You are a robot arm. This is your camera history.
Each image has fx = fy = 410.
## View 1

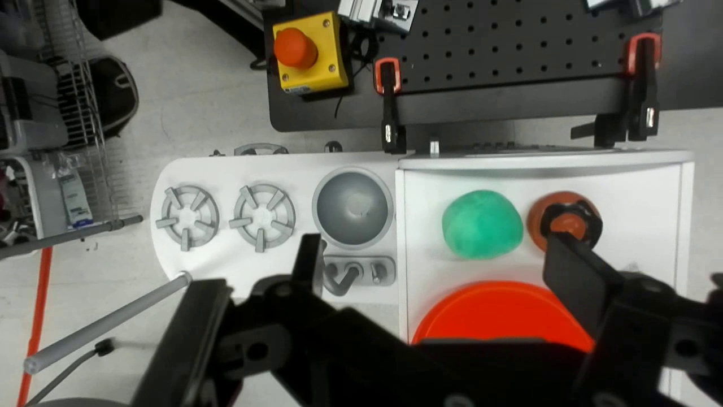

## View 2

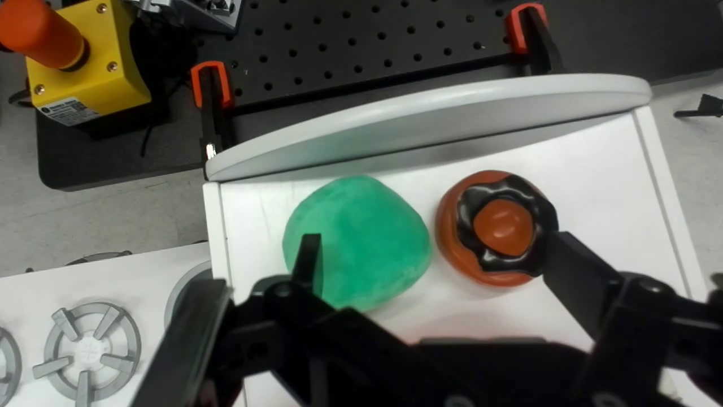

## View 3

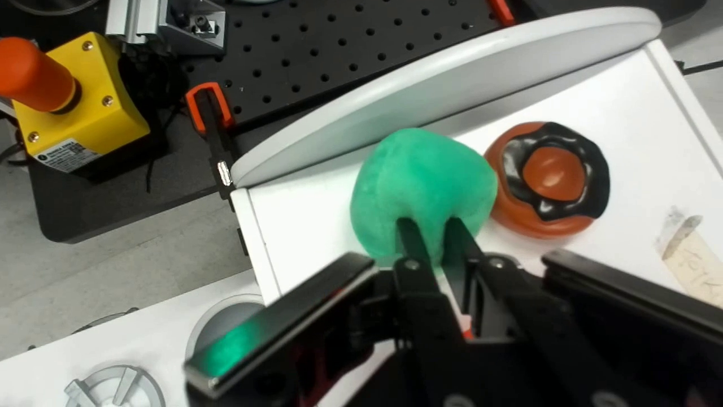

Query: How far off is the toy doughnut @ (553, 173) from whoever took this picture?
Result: 19.6 cm
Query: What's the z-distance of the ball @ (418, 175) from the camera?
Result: 16.8 cm
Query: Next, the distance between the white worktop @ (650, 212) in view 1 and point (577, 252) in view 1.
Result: 29.3 cm
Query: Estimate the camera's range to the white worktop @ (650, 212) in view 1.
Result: 36.9 cm
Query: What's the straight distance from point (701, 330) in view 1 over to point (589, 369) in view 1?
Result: 5.8 cm
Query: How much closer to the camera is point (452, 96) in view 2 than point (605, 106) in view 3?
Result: 4.8 cm
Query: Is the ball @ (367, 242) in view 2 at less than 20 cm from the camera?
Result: yes
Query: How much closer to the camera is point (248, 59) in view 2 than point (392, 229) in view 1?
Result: 46.0 cm
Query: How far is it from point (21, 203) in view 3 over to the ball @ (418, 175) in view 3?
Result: 130.6 cm
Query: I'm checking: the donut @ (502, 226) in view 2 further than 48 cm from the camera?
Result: no
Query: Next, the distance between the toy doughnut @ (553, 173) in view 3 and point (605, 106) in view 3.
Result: 6.9 cm
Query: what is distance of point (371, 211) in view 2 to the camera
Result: 17.4 cm
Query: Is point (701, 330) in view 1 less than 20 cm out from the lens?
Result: yes
